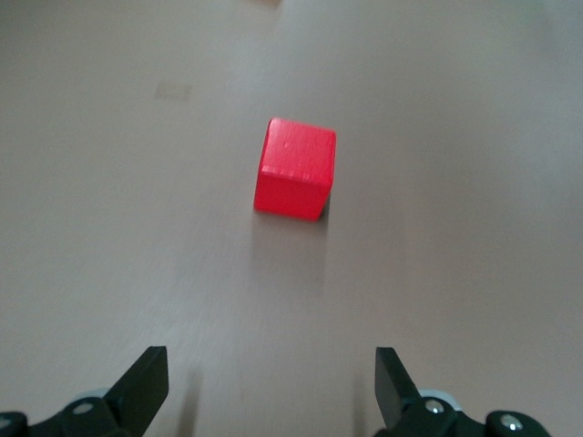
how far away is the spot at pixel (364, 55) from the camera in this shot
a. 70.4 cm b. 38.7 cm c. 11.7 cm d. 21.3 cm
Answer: b
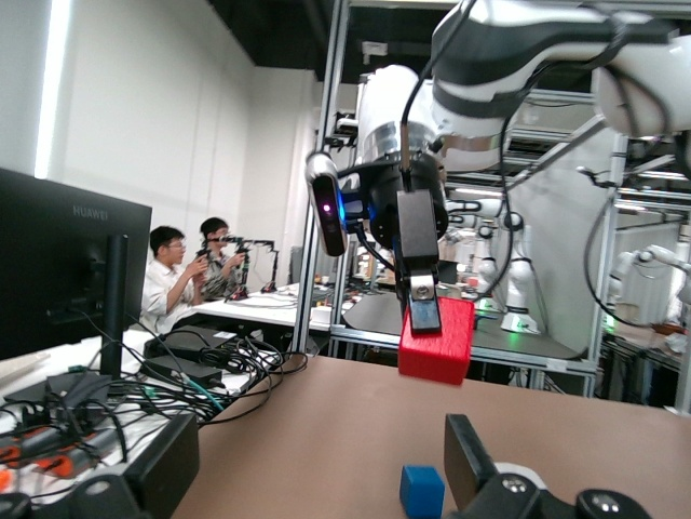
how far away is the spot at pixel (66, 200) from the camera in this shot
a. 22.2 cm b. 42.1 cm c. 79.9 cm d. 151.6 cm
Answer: c
